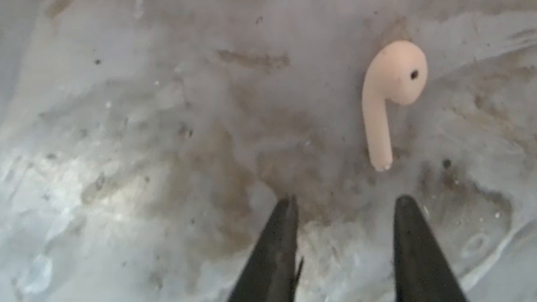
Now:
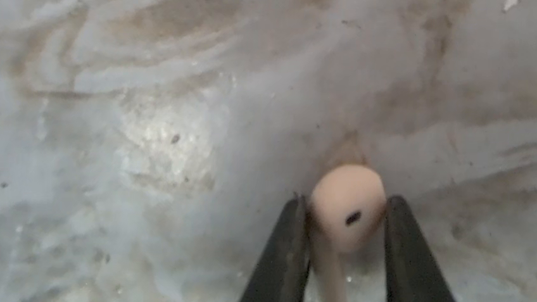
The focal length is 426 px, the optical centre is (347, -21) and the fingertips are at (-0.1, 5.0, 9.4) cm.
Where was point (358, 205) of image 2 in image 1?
[415, 66]
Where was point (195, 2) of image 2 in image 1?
out of view
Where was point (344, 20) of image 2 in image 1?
out of view
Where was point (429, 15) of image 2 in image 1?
out of view
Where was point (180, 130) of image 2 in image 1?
[263, 12]
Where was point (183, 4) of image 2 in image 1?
out of view
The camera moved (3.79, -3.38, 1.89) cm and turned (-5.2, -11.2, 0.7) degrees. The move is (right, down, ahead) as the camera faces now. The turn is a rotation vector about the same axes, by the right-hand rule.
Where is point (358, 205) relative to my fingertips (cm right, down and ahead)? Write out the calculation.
In image 1: (415, 66)
Lens distortion: small
Corrected for the turn = (415, 66) rotated by (5.2, 11.2, -0.7) degrees = (504, 28)
Parallax in y = 28 - 205 = -177 px
Pixels from centre = 28 - (-21) = 49 px
Depth = (focal length * move down - pixels from centre * move ahead) / parallax = (426 * (-3.38) - 49 * 1.89) / (-177) = (-1439.88 - 92.61) / (-177) = -1532.49 / (-177) = 8.7 cm
Right of the camera: about 0.2 cm
Down from the camera: about 4.3 cm
From the fingertips = (right, down, depth) - fingertips = (0.2, 4.3, 8.7) - (-0.1, 5.0, 9.4) = (0.3, -0.7, -0.7) cm
Between the fingers? maybe
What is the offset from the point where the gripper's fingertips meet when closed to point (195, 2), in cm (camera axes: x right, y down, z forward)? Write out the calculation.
In image 1: out of view, so can't triangulate
Estimated depth: about 9.4 cm
Right of the camera = (x - centre x) * depth / focal length = (195 - 347) * 9.4 / 426 = -3.4 cm
Down from the camera = (y - centre y) * depth / focal length = (2 - (-21)) * 9.4 / 426 = 0.5 cm
From the fingertips = (right, down, depth) - fingertips = (-3.4, 0.5, 9.4) - (-0.1, 5.0, 9.4) = (-3.3, -4.5, 0.0) cm
Between the fingers? no
